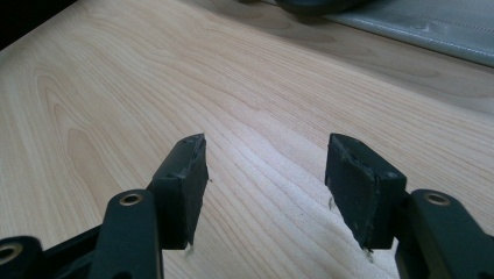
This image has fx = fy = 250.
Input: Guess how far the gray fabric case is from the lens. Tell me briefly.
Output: Approximately 181 millimeters.
